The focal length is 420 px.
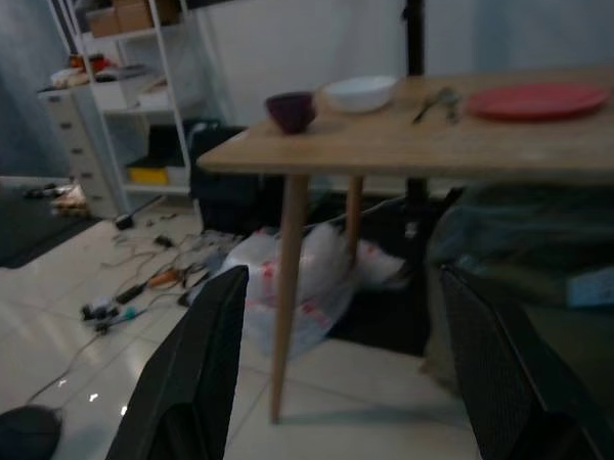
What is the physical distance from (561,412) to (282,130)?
73.9 centimetres

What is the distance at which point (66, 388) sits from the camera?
1201 millimetres

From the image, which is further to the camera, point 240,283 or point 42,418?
point 42,418

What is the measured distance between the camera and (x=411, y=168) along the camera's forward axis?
0.55 metres

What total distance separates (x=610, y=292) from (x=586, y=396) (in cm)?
77.4

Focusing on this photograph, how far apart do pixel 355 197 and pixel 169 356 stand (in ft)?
3.75

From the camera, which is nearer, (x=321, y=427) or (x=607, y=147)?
(x=607, y=147)

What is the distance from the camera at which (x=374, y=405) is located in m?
1.01

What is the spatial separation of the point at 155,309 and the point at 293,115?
40.35 inches

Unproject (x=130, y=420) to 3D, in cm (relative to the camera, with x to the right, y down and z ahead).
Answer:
(-2.7, 2.9, 6.4)

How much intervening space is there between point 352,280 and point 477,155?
0.86 m

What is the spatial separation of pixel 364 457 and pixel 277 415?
21.8 cm

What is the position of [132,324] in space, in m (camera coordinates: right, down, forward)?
(-0.598, 0.323, 1.423)

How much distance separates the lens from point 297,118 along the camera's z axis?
0.75 m

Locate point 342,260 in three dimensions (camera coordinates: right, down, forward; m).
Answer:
(0.109, 0.092, 1.303)

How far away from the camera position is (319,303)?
4.097ft

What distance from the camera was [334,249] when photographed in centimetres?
125.4

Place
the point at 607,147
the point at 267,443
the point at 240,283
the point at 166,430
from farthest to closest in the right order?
the point at 267,443 → the point at 607,147 → the point at 240,283 → the point at 166,430

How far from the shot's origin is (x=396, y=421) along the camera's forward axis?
965 millimetres

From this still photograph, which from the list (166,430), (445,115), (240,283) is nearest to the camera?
(166,430)

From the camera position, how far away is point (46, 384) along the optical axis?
48.33 inches

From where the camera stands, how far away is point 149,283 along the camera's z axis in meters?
1.62

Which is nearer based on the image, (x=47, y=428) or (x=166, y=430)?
(x=166, y=430)
